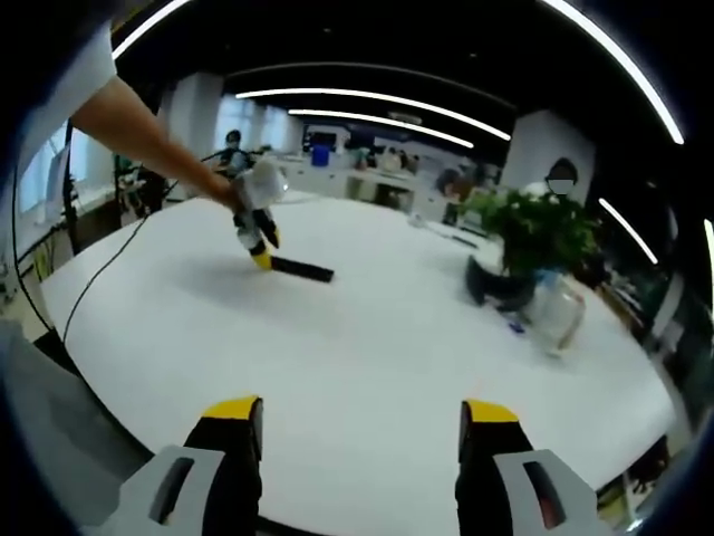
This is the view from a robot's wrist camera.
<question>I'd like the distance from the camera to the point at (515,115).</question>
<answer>2.130 m.</answer>
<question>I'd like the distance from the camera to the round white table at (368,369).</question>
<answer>0.282 m.</answer>
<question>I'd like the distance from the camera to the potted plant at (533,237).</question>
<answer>0.412 m.</answer>
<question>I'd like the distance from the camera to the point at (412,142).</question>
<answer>3.446 m.</answer>
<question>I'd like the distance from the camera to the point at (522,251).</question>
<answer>0.447 m.</answer>
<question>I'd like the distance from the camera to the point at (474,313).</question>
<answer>0.442 m.</answer>
